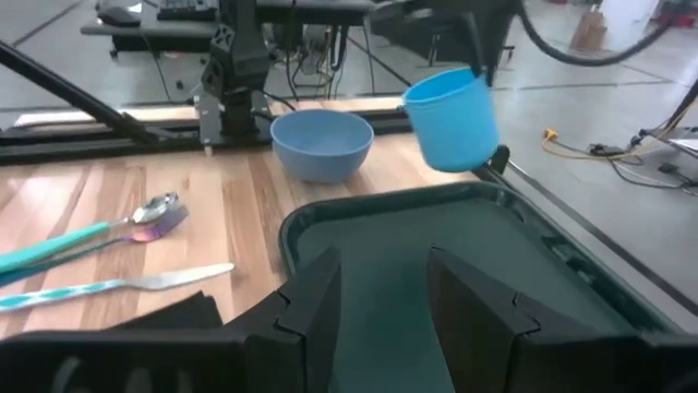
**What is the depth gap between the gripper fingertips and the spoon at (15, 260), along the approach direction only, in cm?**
21.6 cm

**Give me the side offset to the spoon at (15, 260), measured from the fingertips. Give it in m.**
0.353 m left

